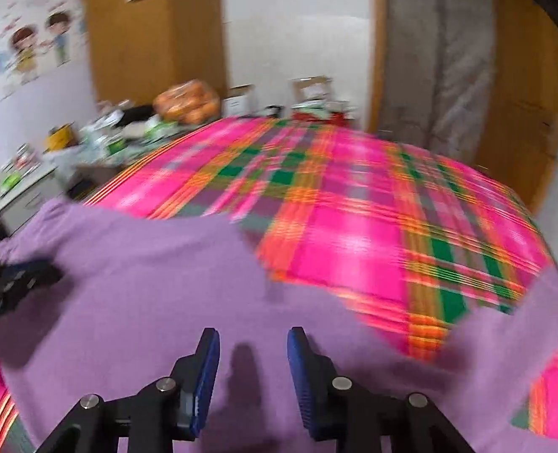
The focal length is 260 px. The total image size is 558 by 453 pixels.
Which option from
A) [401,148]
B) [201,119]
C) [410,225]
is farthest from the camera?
[201,119]

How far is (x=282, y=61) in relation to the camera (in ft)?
4.73

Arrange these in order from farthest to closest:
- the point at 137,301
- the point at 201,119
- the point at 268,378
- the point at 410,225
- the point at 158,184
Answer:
the point at 201,119
the point at 158,184
the point at 410,225
the point at 137,301
the point at 268,378

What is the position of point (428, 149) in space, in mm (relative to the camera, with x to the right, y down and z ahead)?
(1104, -608, 1619)

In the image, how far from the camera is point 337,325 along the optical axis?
0.482 ft

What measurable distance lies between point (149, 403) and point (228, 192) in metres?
0.27

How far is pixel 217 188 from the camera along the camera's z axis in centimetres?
31.4

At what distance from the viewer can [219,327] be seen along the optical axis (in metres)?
0.15

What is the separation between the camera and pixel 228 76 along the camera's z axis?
1616mm

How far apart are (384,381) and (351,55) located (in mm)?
1664

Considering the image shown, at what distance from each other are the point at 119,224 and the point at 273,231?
0.522ft

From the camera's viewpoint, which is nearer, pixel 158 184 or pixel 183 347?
pixel 183 347

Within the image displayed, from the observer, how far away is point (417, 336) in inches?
6.12

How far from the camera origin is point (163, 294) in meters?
0.17

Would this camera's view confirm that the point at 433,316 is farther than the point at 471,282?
No

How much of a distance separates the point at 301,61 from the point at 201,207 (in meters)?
1.56

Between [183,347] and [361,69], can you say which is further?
[361,69]

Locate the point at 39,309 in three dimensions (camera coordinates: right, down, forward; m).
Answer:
(-0.211, 0.064, 0.144)

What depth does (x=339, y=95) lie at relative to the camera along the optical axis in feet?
4.76

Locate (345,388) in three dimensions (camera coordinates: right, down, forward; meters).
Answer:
(0.022, 0.048, 0.066)

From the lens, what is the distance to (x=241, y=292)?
6.61 inches

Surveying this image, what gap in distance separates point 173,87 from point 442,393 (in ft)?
4.55

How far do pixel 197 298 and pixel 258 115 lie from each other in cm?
174.9
